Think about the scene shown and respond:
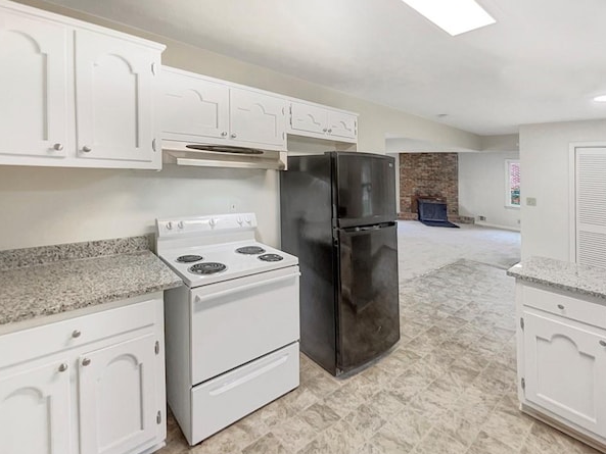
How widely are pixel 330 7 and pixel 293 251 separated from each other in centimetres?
172

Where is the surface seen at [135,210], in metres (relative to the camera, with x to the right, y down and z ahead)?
(-1.09, -0.11, 2.09)

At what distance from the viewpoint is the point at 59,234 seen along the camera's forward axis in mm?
1842

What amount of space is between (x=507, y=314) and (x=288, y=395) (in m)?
2.60

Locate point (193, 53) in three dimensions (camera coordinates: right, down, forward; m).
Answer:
(-0.76, -1.21, 2.21)

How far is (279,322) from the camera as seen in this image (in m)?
2.07

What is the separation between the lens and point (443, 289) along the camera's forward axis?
428 centimetres

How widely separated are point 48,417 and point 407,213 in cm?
1082

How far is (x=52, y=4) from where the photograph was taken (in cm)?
172

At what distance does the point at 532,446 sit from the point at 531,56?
2.49 metres

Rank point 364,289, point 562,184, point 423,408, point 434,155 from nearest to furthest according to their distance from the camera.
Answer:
1. point 423,408
2. point 364,289
3. point 562,184
4. point 434,155

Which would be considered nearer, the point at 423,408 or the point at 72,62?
the point at 72,62

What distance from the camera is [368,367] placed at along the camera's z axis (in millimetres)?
2503

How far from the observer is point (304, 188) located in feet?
8.20

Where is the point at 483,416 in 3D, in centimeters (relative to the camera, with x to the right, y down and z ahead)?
(109, 115, 193)

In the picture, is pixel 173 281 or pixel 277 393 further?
pixel 277 393

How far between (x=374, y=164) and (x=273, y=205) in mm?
920

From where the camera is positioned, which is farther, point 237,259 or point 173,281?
point 237,259

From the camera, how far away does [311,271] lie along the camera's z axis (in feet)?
8.26

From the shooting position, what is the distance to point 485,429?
184 cm

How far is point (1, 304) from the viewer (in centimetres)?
126

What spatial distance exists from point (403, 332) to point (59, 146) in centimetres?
297

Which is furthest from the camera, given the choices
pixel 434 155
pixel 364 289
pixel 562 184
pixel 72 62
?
pixel 434 155
